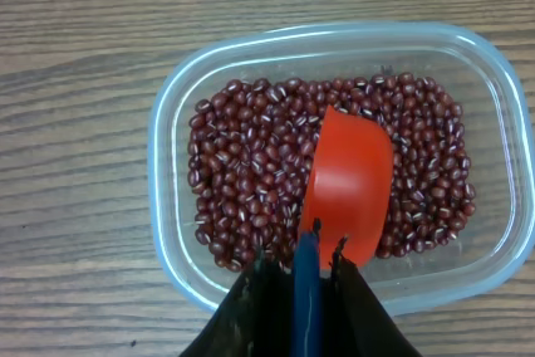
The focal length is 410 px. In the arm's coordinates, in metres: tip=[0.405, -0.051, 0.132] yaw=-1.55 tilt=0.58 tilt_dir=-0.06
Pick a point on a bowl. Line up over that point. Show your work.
Bowl: at (323, 50)
Spot straight below the gripper: (299, 234)
Error right in the picture ≈ 0.009 m
Error up in the picture ≈ 0.080 m
Picture right, in the arm's axes = (cos(yaw), sin(yaw)) = (cos(-1.55), sin(-1.55)) = (0.021, -1.000)
Picture up, in the arm's axes = (-sin(yaw), cos(yaw)) = (1.000, 0.021)
Move = error right * picture right + error up * picture up = 0.009 * (0.021, -1.000) + 0.080 * (1.000, 0.021) = (0.080, -0.007) m
Target = tip + move = (0.405, -0.051) + (0.080, -0.007) = (0.485, -0.058) m
Distance to move = sqrt(0.080^2 + (-0.007)^2) = 0.080 m
Lined up already (within 0.02 m)? 0.080 >= 0.02, so no
